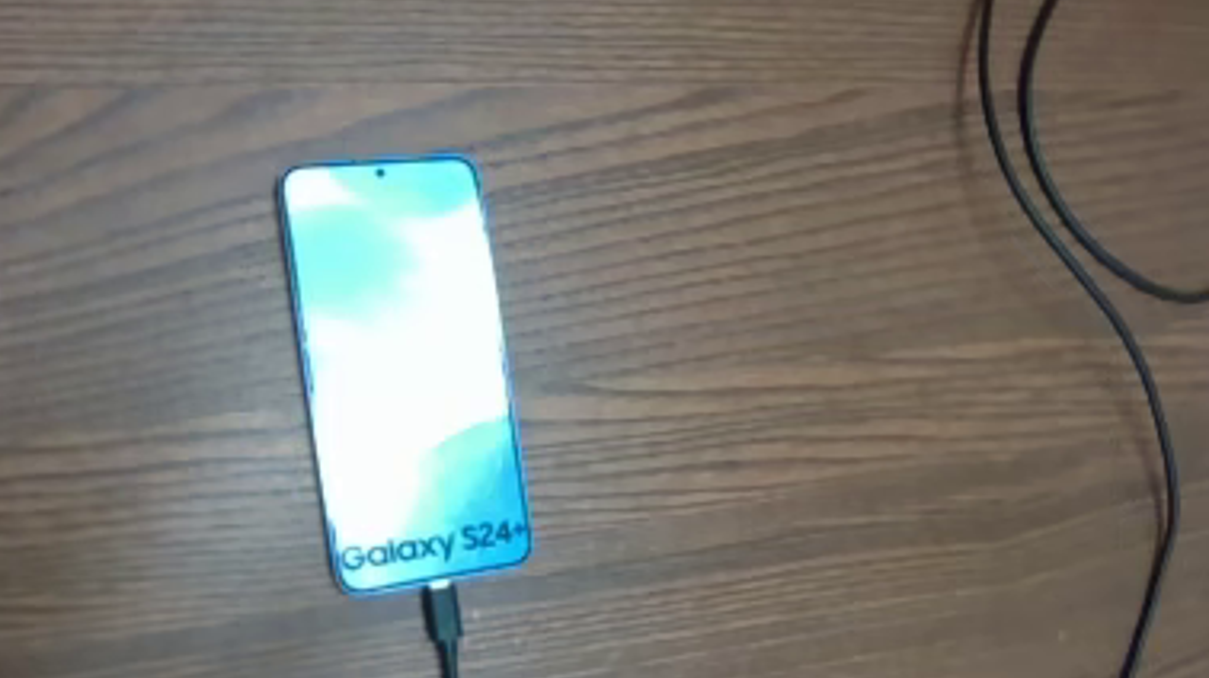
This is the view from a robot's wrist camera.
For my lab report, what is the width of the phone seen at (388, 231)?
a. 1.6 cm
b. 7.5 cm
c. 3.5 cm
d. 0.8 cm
b.
